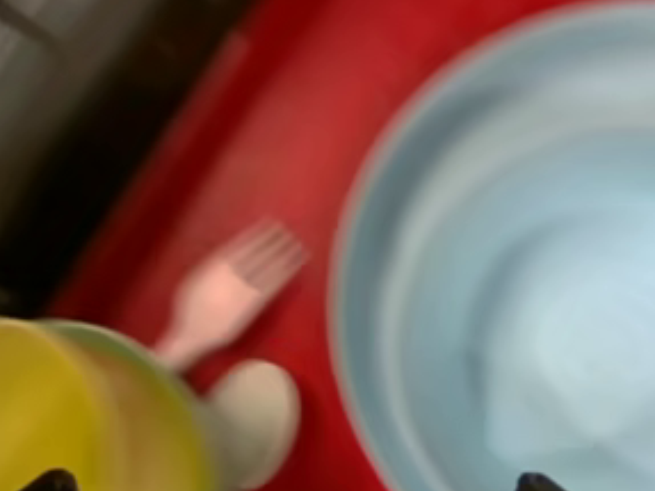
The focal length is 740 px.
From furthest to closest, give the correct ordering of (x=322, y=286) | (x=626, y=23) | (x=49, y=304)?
1. (x=49, y=304)
2. (x=322, y=286)
3. (x=626, y=23)

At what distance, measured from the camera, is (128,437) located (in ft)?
0.586

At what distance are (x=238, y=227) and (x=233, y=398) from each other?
0.062m

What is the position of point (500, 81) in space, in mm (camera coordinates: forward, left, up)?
(238, -55, 52)

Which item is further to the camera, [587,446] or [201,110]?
[201,110]

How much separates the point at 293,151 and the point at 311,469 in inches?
4.44

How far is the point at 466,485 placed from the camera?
23.8cm

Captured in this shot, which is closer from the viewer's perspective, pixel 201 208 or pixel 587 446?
pixel 587 446

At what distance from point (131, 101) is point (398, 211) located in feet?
0.386

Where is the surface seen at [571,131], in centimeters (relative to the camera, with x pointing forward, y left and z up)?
(24.1, -7.8, 3.7)

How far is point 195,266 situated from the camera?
0.276 metres

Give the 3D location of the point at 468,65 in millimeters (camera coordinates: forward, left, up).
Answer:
(235, -44, 57)

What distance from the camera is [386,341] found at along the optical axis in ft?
0.813

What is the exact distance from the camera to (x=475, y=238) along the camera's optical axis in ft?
0.810

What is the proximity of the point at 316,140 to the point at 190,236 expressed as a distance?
2.34 inches

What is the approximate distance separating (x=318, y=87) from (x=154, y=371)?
119 mm

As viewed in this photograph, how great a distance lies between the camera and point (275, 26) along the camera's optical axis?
27.1 cm

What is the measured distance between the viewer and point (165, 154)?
0.273 metres

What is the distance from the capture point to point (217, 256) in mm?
274

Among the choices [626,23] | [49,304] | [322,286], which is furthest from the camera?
[49,304]

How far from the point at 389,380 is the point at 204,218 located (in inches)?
3.60

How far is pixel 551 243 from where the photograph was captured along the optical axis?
0.792ft

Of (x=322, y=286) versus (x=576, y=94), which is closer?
(x=576, y=94)
